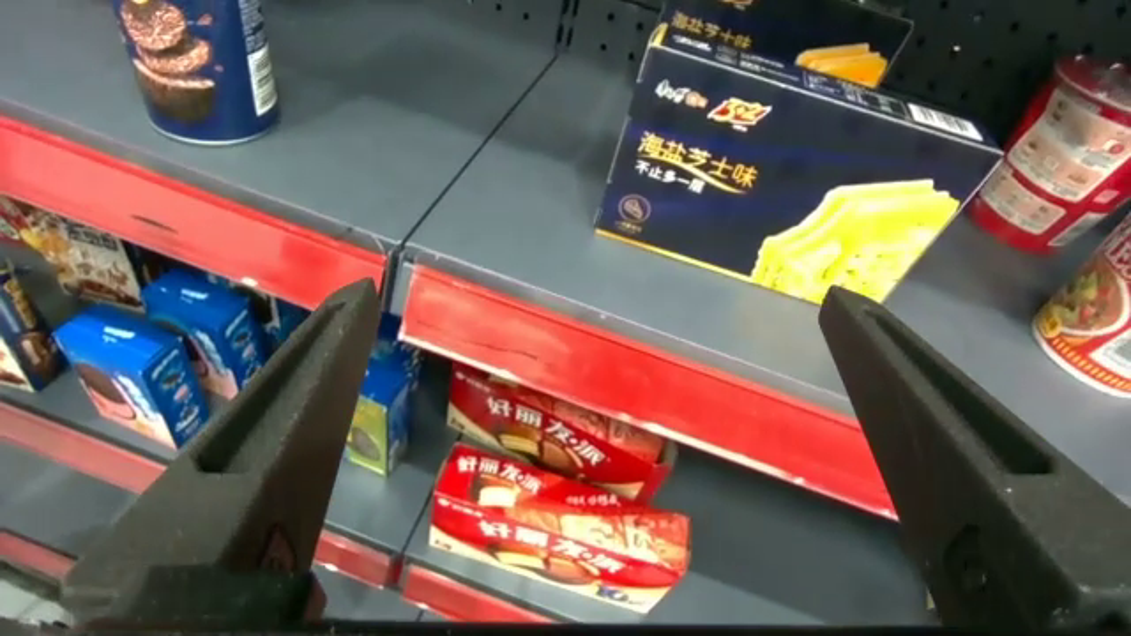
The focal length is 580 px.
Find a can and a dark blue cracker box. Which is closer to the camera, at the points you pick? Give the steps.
Can: at (195, 37), depth ≈ 27.8 cm
Dark blue cracker box: at (195, 306), depth ≈ 59.2 cm
Comparison: 27.8 < 59.2
Closer to the camera: can
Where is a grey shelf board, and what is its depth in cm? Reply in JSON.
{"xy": [402, 78], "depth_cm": 41.1}
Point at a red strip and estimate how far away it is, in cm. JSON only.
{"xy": [456, 601], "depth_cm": 60.7}
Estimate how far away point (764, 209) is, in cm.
30.4
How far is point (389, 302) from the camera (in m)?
0.304
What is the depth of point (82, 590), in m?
0.061
